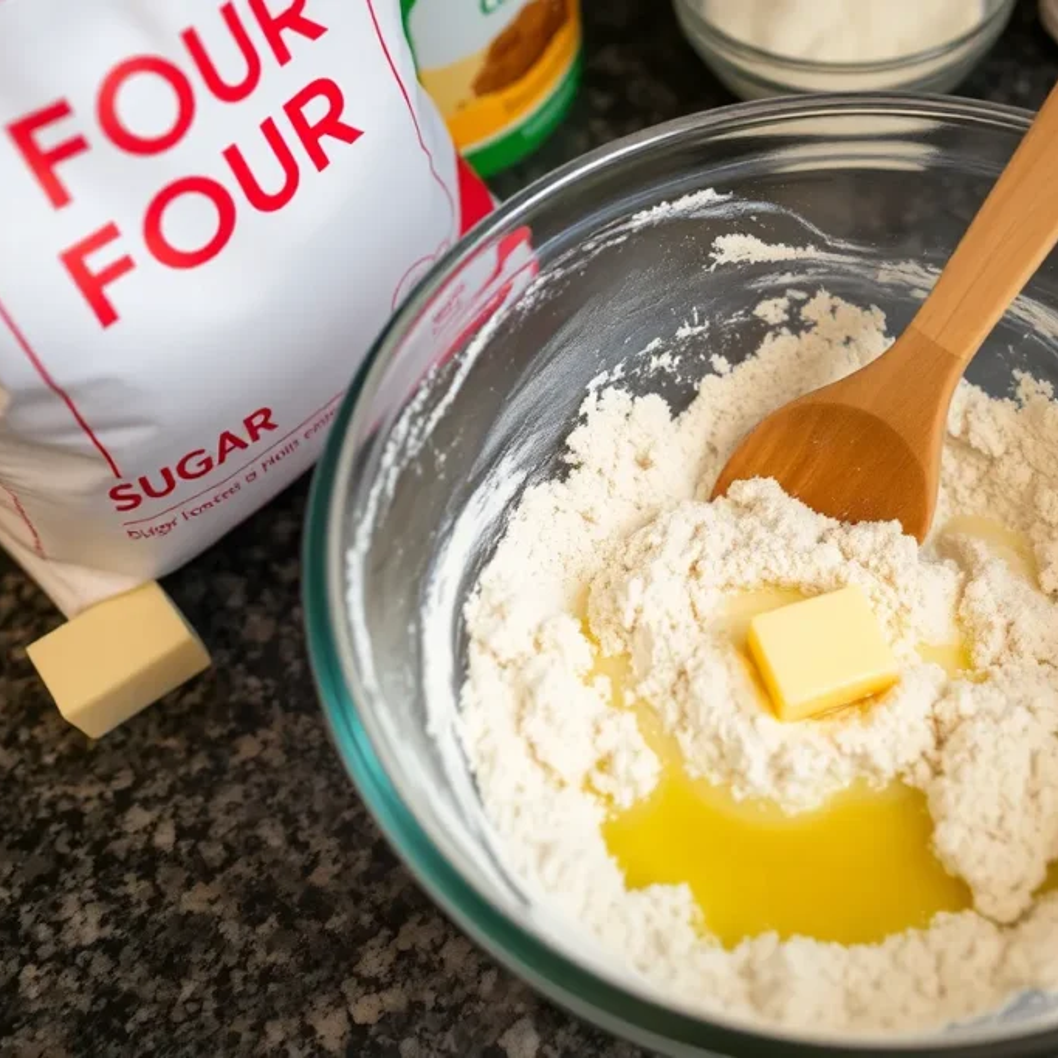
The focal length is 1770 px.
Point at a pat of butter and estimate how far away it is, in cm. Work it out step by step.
Location: (116, 659)
Edge pixels: (48, 691), (189, 625)
Size in pixels = √((189 - 48)² + (691 - 625)²) = 156 px
Physical size ≈ 3.3 cm
Distance from the camera = focal length × physical size / size in pixels = 1770 × 3.3 / 156 = 37.4 cm
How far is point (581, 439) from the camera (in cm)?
39.0
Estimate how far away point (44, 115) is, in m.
0.311
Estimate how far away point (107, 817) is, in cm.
37.4
